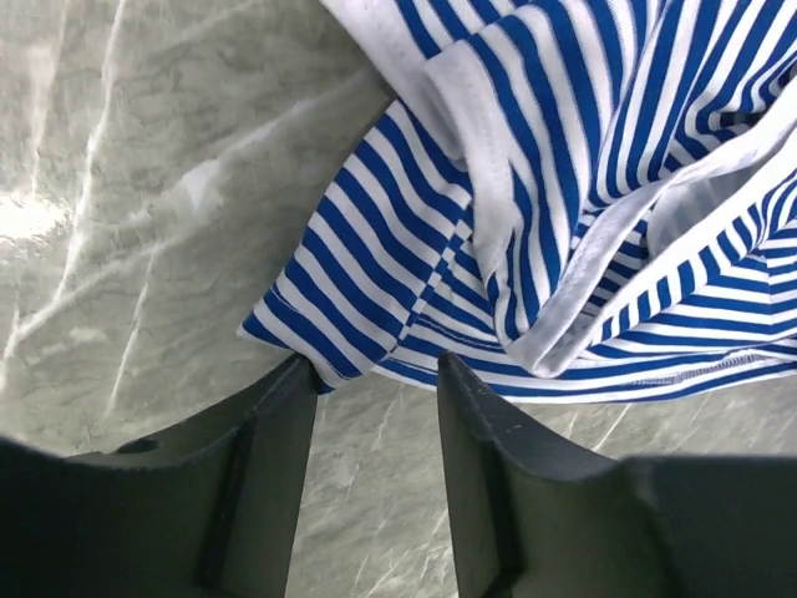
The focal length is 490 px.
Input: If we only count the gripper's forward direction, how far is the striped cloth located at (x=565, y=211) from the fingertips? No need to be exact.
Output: 3 centimeters
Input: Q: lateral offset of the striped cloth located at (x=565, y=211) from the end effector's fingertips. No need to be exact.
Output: 5 centimeters right
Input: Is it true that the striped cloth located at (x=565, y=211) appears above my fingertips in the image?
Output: yes
